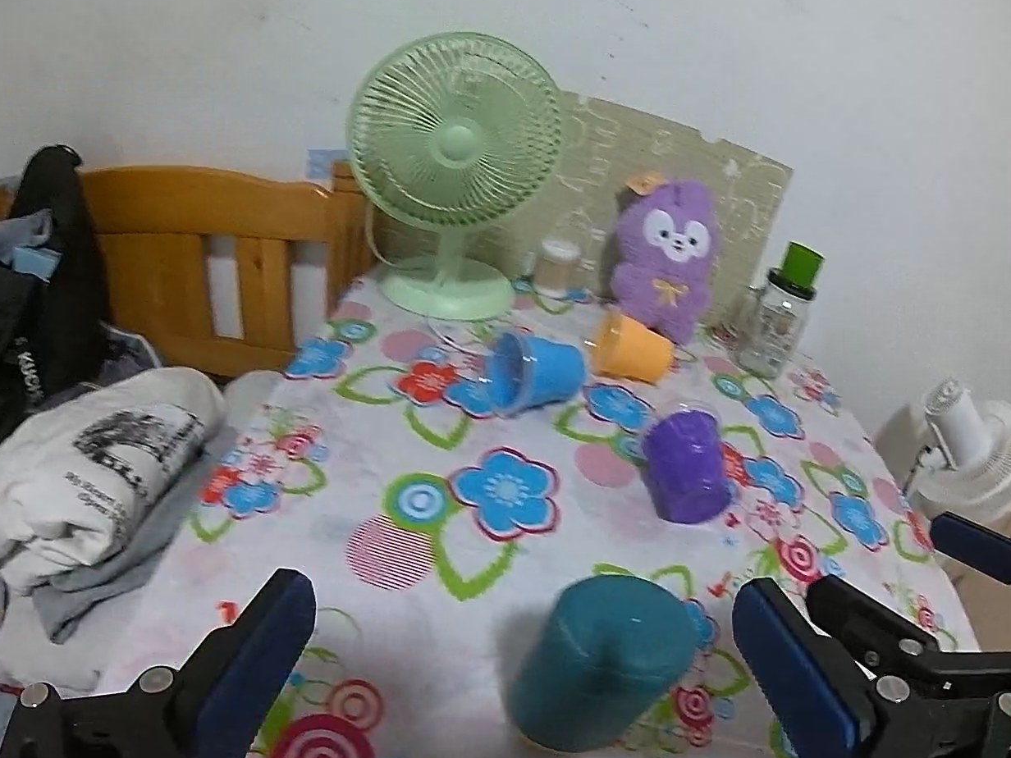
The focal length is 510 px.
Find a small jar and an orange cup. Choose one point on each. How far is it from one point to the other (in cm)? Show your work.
Small jar: pixel (557, 265), depth ≈ 66.8 cm
Orange cup: pixel (631, 347), depth ≈ 51.3 cm
Offset in the image plane ≈ 15.4 cm
Depth offset = 66.8 - 51.3 = 15.5 cm
Total distance = sqrt(offset in the image plane^2 + depth offset^2) = sqrt(15.4^2 + 15.5^2) = 21.8 cm
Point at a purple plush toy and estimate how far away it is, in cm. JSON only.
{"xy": [668, 263], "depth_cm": 60.5}
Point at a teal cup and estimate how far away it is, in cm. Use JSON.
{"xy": [598, 665], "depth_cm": 17.3}
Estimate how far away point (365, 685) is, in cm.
24.2
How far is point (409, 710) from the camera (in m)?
0.24
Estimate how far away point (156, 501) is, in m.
0.42
